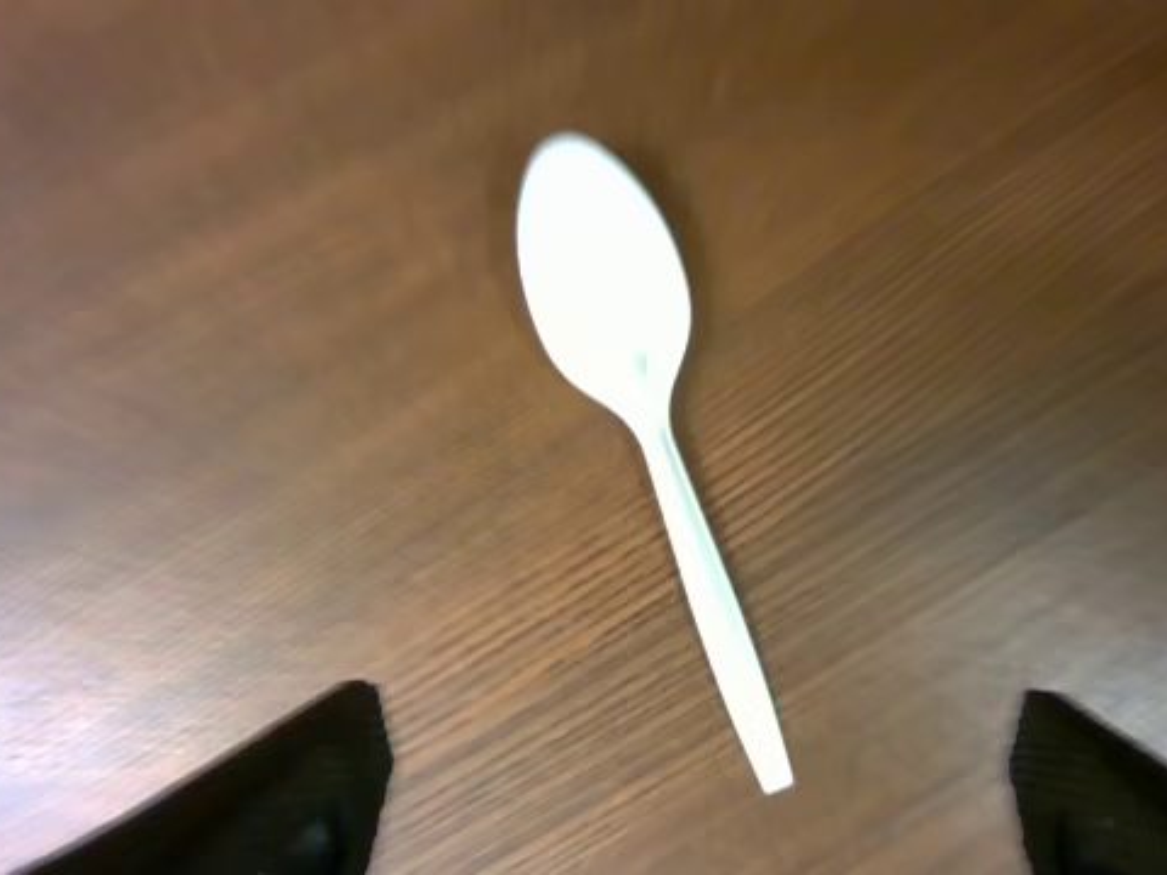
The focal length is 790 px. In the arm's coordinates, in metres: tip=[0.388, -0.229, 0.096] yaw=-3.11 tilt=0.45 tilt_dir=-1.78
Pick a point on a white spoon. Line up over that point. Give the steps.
White spoon: pixel (604, 283)
Spot straight below the gripper: (650, 575)
Gap right in the picture ≈ -0.013 m
Gap up in the picture ≈ 0.070 m
Picture right, in the arm's axes = (cos(yaw), sin(yaw)) = (cos(-3.11), sin(-3.11)) = (-1.000, -0.032)
Picture up, in the arm's axes = (-sin(yaw), cos(yaw)) = (0.032, -1.000)
Move = gap right * picture right + gap up * picture up = -0.013 * (-1.000, -0.032) + 0.070 * (0.032, -1.000) = (0.015, -0.070) m
Goal = tip + move = (0.388, -0.229) + (0.015, -0.070) = (0.403, -0.299) m
Distance to move = sqrt(0.015^2 + (-0.070)^2) = 0.072 m
Lined up to begin with (within 0.02 m)? 0.072 >= 0.02, so no
